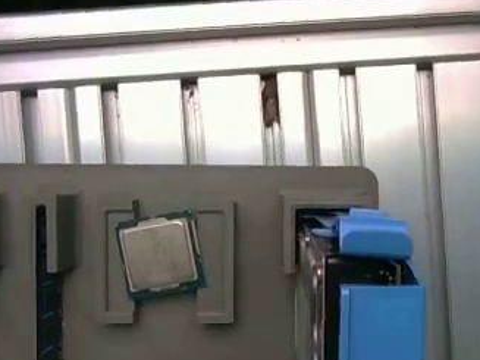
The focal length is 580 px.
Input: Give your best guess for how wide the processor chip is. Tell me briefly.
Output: That'd be about 3.5 cm.
